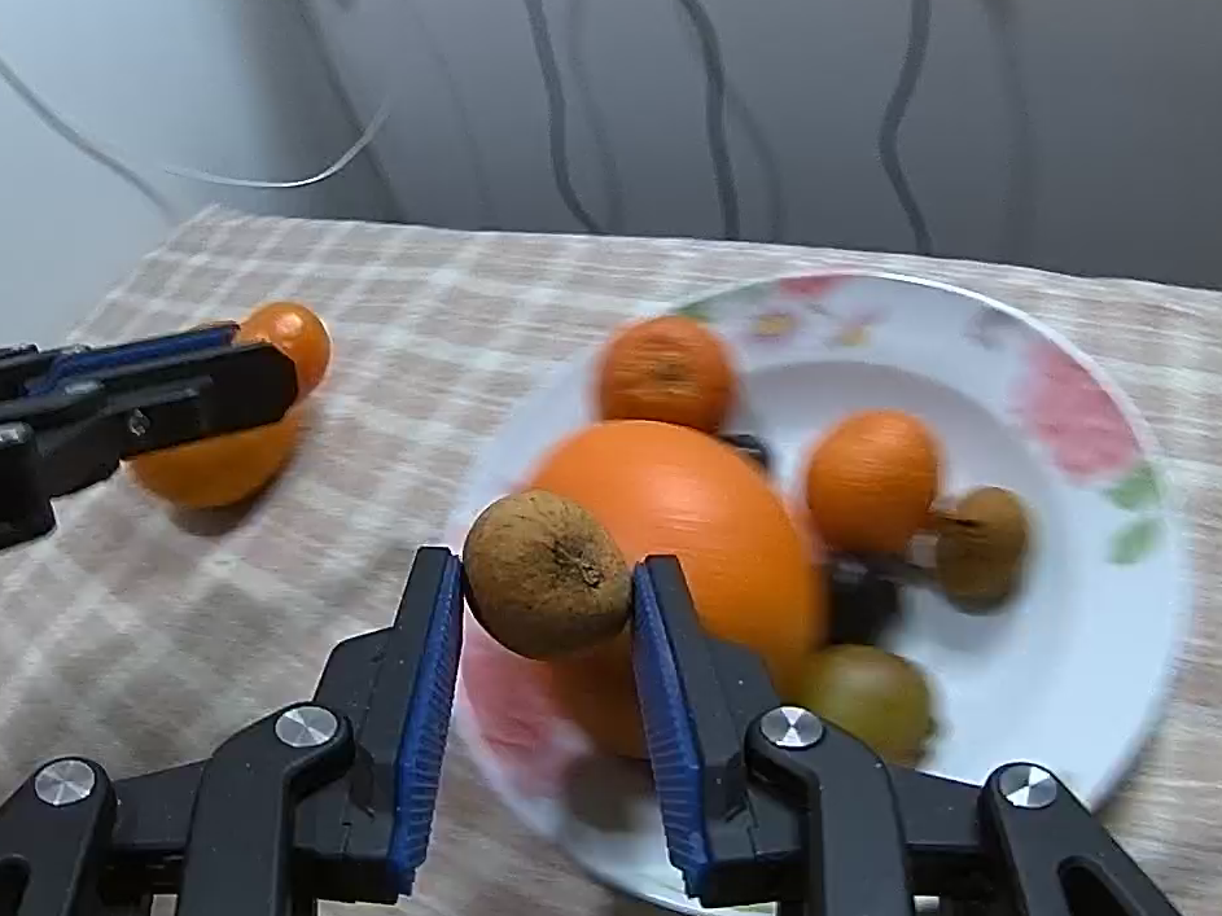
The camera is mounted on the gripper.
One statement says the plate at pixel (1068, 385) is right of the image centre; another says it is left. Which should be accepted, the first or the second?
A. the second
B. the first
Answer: B
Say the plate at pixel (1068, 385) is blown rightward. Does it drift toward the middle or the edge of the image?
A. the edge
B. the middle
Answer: A
